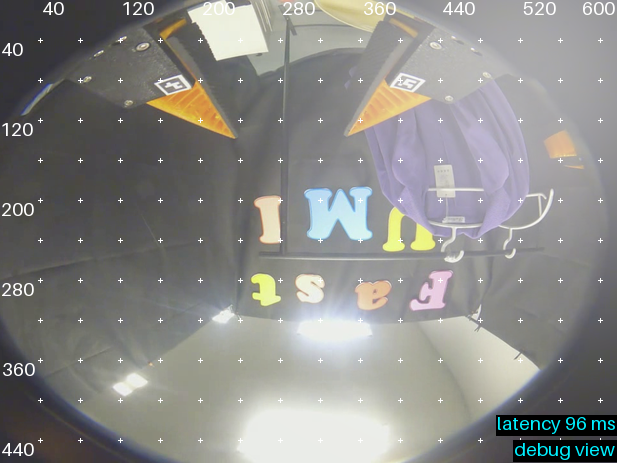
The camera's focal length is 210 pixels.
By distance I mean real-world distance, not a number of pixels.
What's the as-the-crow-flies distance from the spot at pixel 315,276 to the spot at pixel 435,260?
755 millimetres
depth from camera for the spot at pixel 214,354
2005 millimetres
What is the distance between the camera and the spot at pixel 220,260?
1081 millimetres
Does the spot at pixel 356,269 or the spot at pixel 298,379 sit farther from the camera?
the spot at pixel 298,379
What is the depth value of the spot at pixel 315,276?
1186 millimetres
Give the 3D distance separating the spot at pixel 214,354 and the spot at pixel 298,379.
1129 millimetres
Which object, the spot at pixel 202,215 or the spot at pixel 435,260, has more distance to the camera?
the spot at pixel 435,260
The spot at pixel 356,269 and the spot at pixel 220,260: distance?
774 millimetres
